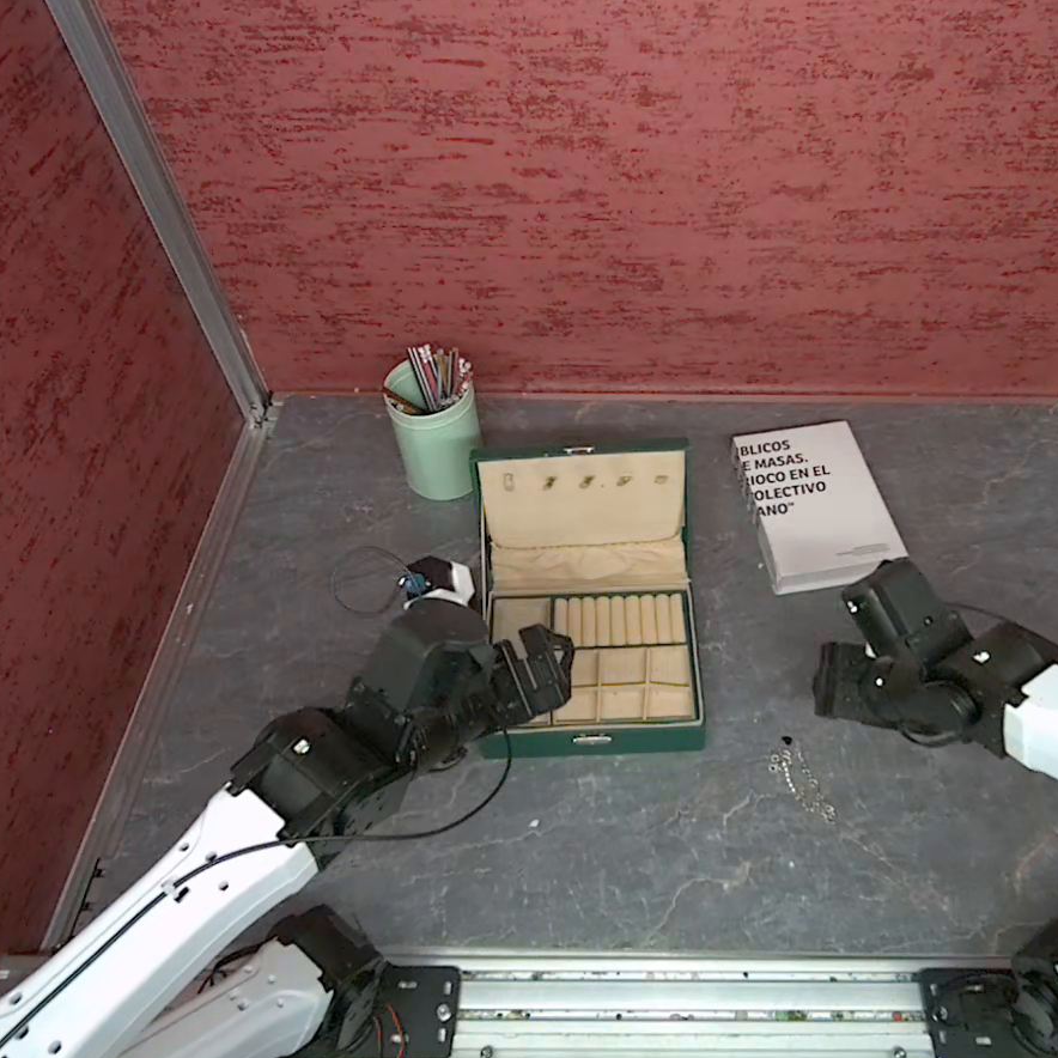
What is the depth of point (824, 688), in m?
0.77
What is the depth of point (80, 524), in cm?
88.1
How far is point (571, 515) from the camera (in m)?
0.94
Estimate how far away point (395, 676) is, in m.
0.55
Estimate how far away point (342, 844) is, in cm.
53.1
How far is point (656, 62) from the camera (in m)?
0.89
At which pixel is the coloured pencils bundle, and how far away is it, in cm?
(441, 376), 106.1 cm
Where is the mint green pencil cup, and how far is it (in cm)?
(439, 448), 103.5 cm
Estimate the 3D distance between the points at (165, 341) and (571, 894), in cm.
78.4
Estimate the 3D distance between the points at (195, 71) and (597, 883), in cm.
92.1
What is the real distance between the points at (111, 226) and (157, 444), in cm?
24.9
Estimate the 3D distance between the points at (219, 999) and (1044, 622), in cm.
88.9
